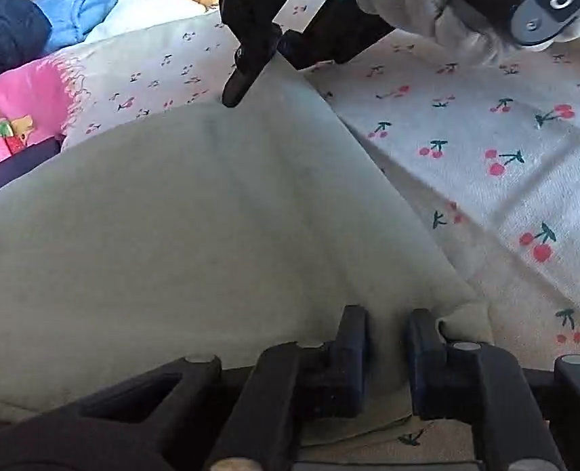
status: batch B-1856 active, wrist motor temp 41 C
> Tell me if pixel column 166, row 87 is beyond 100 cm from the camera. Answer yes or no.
no
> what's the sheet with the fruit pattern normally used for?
Covering a bed or mattress
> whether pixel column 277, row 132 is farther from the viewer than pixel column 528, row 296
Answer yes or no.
yes
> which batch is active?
B-1856
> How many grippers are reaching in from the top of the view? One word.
One
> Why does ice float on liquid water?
Ice is less dense than liquid water because its molecules spread into an open crystal structure when it freezes.
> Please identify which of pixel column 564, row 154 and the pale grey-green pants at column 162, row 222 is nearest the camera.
pixel column 564, row 154
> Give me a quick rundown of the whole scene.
A pale grey-green piece of fabric is spread over a white sheet printed with red cherries. Black gripper fingers are at the bottom edge, and another black gripper is at the fabric near the top. Some pink and blue fabric is visible in the upper left.
